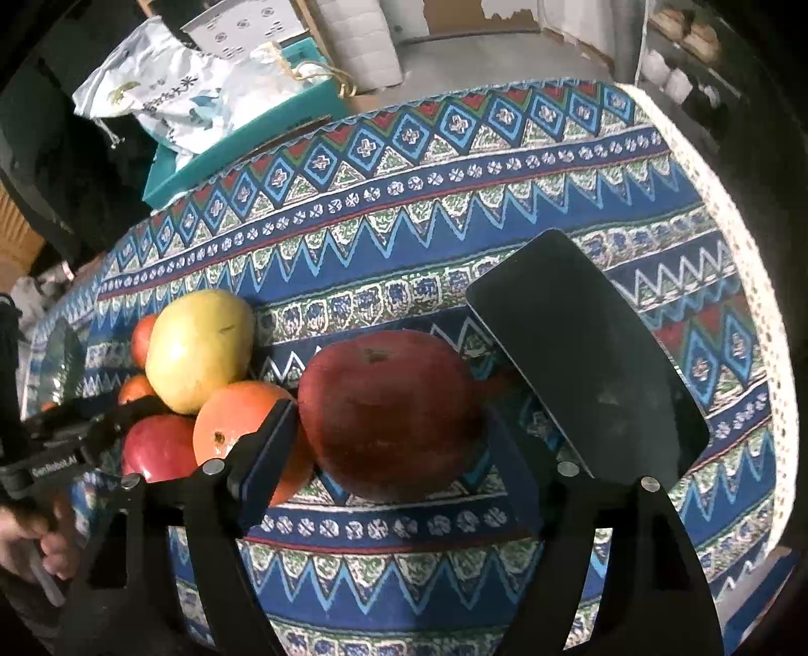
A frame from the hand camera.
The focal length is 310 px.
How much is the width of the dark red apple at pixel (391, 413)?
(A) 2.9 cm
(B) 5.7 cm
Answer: (B) 5.7 cm
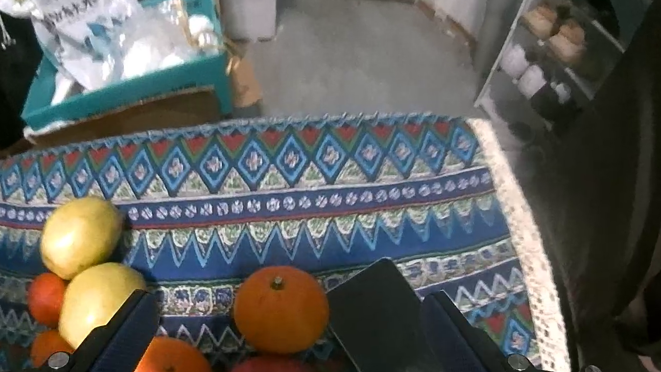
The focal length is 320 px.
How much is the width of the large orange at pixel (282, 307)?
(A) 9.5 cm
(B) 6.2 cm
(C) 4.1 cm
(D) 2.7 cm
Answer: (B) 6.2 cm
